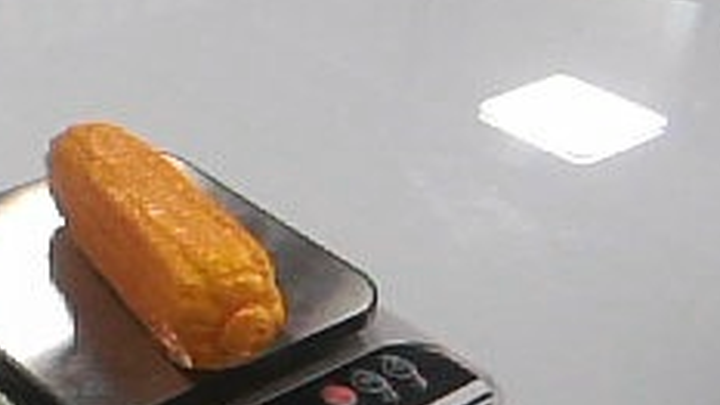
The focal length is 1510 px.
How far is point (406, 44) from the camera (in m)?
0.82
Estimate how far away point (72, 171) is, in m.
0.54
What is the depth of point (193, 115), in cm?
73.9
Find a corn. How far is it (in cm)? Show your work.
Pixel: (183, 264)
Opposite edges: (112, 285), (212, 198)
Span in pixels = √((212 - 112)² + (285 - 198)²) = 133 px
Real span ≈ 4.5 cm
Depth = focal length × real span / span in pixels = 1510 × 4.5 / 133 = 51.1 cm
